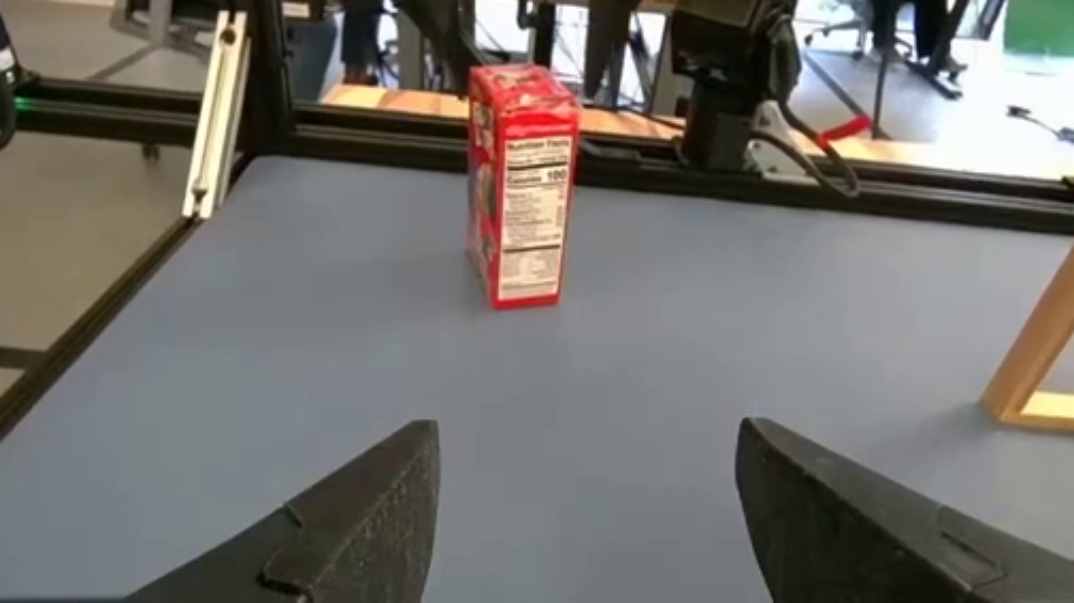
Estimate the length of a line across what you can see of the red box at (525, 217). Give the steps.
True span ≈ 13.2 cm
Endpoints: (525, 67), (525, 305)
Span in pixels = 305 − 67 = 238 px
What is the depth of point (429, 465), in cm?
9.2
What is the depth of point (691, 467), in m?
0.32
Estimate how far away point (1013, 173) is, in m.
0.59
